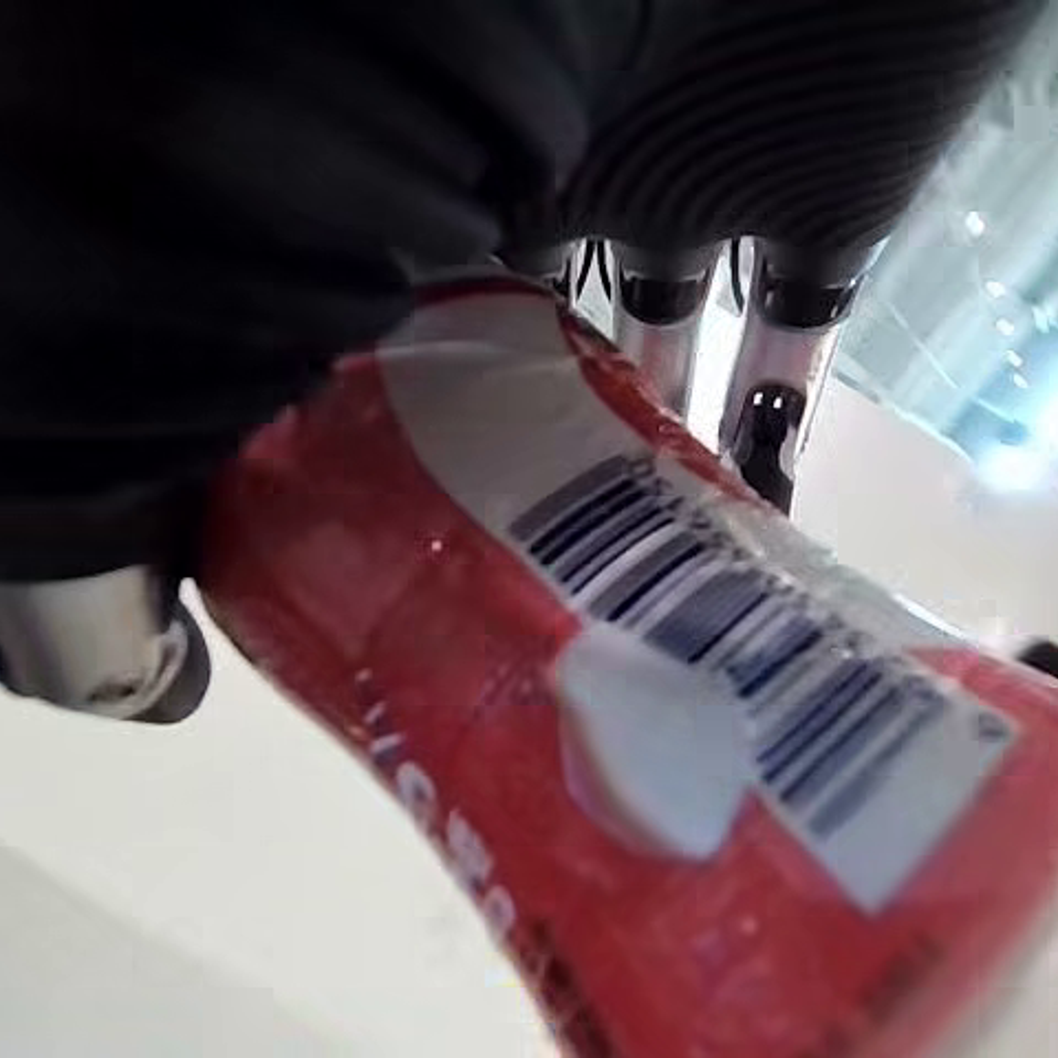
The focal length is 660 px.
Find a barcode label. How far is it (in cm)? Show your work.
Position in the image: (732, 640)
Endpoints: (590, 470), (947, 827)
Size in pixels = √((947 - 590)² + (827 - 470)²) = 505 px
True size ≈ 5.0 cm
Distance = focal length × true size / size in pixels = 660 × 5.0 / 505 = 6.5 cm
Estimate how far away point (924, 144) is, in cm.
7.4
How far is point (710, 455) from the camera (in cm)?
8.8
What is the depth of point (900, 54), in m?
0.062
